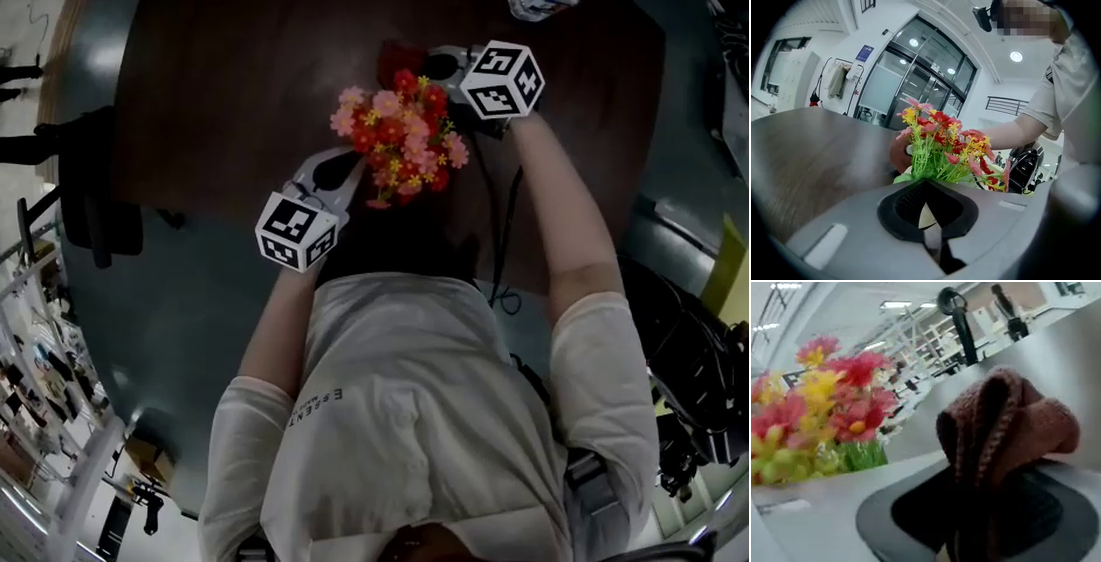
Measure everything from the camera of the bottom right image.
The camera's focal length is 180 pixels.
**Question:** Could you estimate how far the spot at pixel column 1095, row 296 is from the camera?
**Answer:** I'd say 154.1 centimetres.

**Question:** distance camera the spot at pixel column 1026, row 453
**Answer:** Estimated at 7.8 centimetres.

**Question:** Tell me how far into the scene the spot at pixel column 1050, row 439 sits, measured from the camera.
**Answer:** The camera is 7.3 centimetres from the spot at pixel column 1050, row 439.

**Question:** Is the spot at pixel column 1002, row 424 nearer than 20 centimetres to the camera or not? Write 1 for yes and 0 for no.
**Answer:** 1

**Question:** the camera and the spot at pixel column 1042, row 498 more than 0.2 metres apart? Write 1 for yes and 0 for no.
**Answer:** 0

